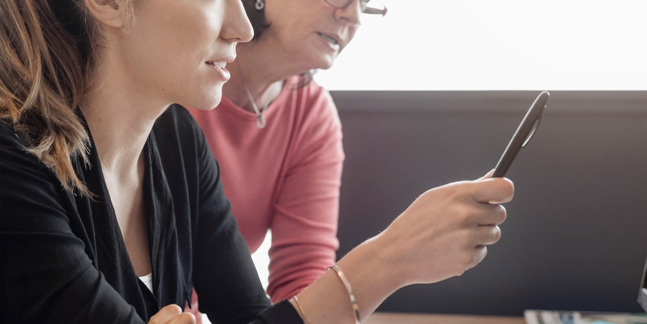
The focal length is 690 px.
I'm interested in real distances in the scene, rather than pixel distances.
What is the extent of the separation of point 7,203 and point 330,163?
815mm

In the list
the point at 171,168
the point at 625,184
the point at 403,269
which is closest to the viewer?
the point at 403,269

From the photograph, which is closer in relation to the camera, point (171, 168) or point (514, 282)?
point (171, 168)

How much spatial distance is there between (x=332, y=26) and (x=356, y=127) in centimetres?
30

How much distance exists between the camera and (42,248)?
73cm

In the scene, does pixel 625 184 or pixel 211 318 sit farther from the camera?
pixel 625 184

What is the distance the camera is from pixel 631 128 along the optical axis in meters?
1.45

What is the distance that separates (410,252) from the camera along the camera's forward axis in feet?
2.41

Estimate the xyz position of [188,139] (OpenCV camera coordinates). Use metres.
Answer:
(-0.21, -0.04, 1.09)

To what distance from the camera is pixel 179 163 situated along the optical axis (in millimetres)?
1050

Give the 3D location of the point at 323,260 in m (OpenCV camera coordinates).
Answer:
(0.00, 0.19, 1.36)

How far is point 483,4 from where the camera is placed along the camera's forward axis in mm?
1648

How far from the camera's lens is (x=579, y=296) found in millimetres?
1510

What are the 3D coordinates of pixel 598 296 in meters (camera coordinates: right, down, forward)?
(0.61, 0.30, 1.50)

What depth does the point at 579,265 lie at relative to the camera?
150 centimetres

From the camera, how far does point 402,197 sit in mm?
1602

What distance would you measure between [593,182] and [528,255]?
0.72 feet

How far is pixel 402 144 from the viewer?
1.59 meters

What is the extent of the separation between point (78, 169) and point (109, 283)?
0.14 metres

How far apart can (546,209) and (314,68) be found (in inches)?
23.9

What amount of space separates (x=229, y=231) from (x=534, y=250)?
30.2 inches

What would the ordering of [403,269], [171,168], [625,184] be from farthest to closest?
[625,184]
[171,168]
[403,269]

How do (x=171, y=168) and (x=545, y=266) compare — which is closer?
(x=171, y=168)
